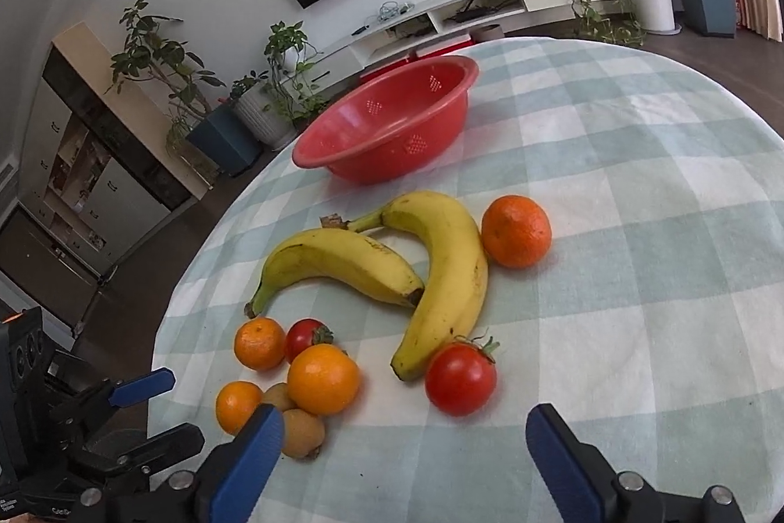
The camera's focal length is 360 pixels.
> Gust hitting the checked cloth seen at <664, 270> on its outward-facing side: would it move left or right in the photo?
left
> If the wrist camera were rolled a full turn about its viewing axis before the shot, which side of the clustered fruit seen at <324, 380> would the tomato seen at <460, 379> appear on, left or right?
right
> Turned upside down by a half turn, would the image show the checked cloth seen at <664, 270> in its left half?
yes
